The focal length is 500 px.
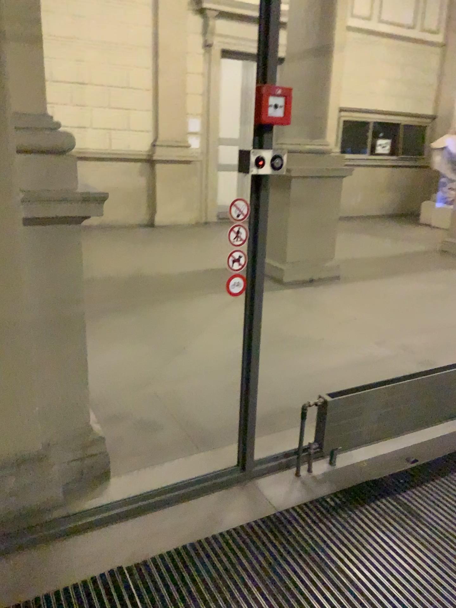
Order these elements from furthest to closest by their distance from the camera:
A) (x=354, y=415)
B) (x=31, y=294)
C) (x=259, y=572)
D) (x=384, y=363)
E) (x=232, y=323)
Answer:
1. (x=232, y=323)
2. (x=384, y=363)
3. (x=354, y=415)
4. (x=31, y=294)
5. (x=259, y=572)

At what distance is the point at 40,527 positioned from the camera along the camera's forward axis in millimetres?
2014

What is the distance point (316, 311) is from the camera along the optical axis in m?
4.91

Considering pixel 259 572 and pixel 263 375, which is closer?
pixel 259 572

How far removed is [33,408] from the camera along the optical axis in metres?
2.12

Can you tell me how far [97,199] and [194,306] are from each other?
2896mm

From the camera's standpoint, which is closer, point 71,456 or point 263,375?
point 71,456

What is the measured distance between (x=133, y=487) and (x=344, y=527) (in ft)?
3.09

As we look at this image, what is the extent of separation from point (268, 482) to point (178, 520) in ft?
1.57

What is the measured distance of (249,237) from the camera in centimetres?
208

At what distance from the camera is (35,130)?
1911mm

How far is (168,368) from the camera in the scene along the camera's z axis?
11.7 feet

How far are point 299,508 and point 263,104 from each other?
1.68 metres

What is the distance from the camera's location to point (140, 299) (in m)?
4.99

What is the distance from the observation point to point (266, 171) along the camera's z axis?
6.38 feet

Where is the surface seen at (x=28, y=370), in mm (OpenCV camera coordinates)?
(-817, 301, 2072)

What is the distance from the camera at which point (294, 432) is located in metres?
2.82

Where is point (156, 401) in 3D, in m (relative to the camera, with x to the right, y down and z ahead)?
(-0.43, 0.64, 3.11)

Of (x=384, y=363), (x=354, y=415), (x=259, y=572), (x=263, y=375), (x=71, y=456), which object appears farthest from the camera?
(x=384, y=363)

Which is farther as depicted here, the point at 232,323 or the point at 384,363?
the point at 232,323

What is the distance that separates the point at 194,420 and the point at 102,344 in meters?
1.30

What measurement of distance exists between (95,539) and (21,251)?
1160mm

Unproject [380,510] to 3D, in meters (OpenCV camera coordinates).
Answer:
(0.67, 0.94, 2.21)
